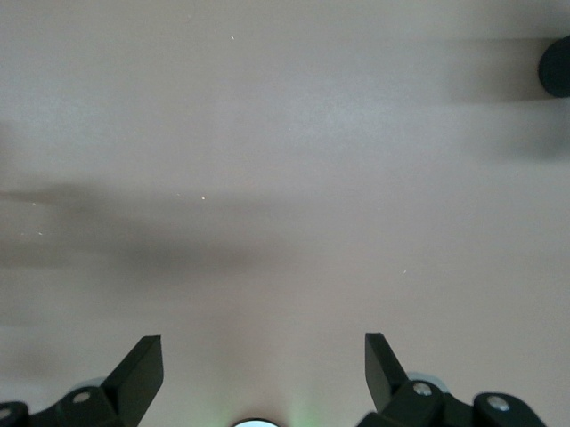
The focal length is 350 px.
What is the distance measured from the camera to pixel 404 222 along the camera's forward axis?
2.043 feet

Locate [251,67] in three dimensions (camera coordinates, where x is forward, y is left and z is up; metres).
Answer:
(0.577, 0.060, 0.248)

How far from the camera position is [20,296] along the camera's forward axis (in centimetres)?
66.3

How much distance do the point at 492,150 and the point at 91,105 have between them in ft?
2.304

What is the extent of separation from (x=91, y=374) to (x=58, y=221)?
1.050 feet

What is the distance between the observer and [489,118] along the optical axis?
1.921 feet

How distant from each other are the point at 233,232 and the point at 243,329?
7.67 inches

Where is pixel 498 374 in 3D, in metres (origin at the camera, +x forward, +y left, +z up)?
(0.678, -0.419, -0.318)

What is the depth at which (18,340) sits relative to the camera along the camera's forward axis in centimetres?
68.1

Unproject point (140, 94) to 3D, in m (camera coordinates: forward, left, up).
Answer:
(0.587, 0.252, 0.206)

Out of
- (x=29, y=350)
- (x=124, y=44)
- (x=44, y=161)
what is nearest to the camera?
(x=124, y=44)

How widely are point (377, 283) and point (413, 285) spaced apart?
0.069 m

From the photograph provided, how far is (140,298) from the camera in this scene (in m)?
0.660

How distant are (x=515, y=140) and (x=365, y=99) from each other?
27.1 centimetres

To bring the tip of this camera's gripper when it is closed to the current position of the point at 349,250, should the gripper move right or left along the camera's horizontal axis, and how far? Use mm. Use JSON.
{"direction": "right", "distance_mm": 125}

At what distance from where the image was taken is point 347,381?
68.6 cm

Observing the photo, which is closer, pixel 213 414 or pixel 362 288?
pixel 362 288

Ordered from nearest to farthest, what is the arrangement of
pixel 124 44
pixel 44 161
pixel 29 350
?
pixel 124 44 → pixel 44 161 → pixel 29 350

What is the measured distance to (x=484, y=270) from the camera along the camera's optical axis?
637 millimetres

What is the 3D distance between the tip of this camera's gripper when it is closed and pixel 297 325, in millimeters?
525

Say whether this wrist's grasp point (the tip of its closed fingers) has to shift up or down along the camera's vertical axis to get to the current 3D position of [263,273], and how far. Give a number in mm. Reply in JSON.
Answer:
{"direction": "down", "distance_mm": 50}

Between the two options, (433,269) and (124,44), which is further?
(433,269)

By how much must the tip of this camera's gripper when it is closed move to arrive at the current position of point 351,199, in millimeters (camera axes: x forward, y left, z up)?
(453, -125, 87)

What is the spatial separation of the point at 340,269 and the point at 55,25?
644mm

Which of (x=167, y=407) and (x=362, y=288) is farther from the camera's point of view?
(x=167, y=407)

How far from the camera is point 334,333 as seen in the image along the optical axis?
0.667m

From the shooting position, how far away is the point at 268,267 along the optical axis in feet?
2.111
